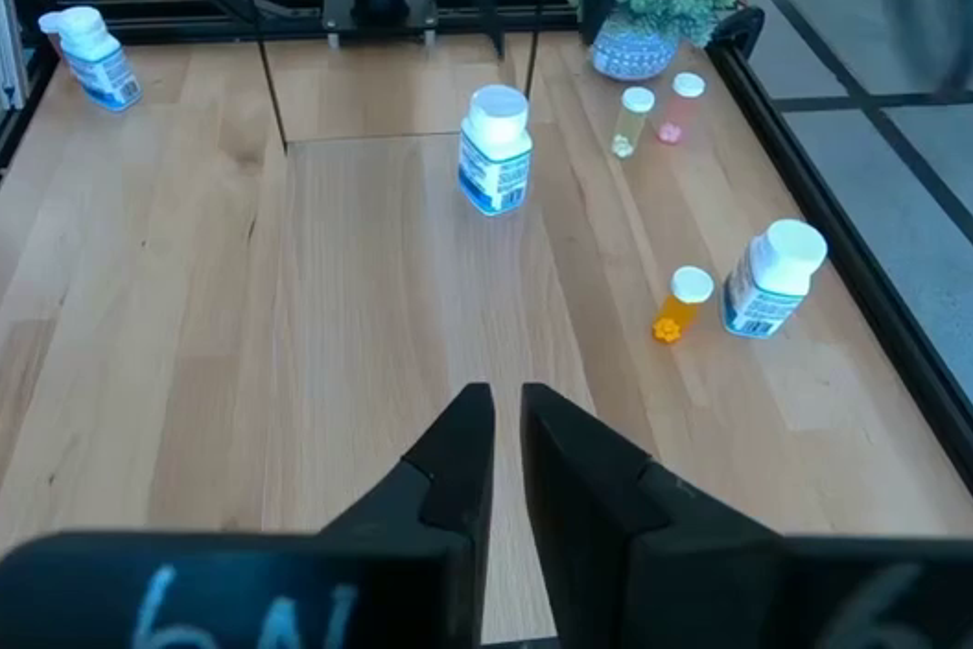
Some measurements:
Query: Not the length, the width: how wide is the small white-capped bottle at (767, 283) (millimeters)?
Result: 48
Query: Which is nearer to us in this shot, the small pink bottle at (677, 117) or the small white-capped bottle at (767, 283)?
Result: small white-capped bottle
Query: Let me know the length of the small white-capped bottle at (767, 283). In millimeters, please.
Result: 92
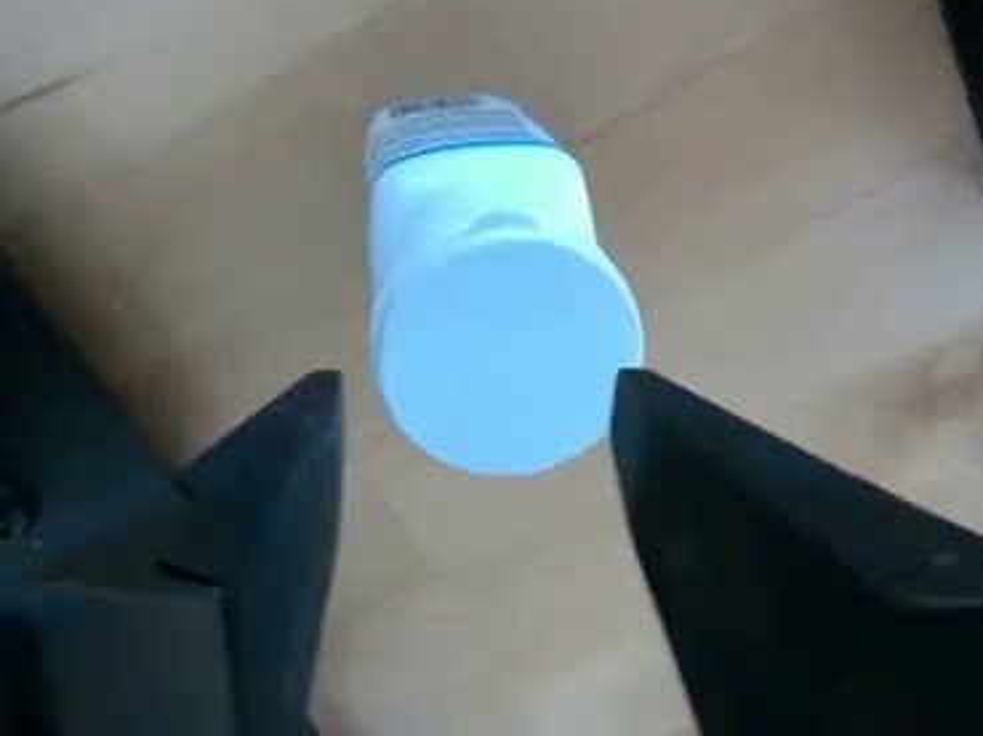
Query: Not the length, the width: how wide is the white cap at (504, 326) (millimeters)?
Result: 38
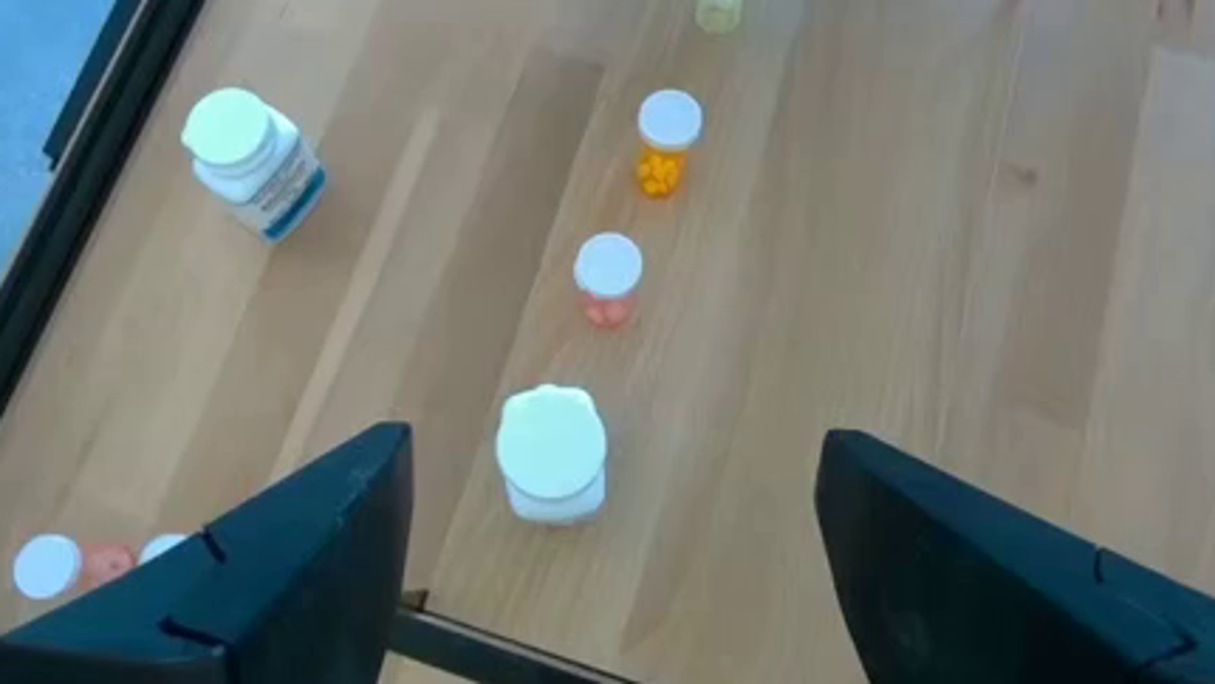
Query: Not the length, the width: how wide is the white bottle at (255, 162) (millimeters)?
Result: 49
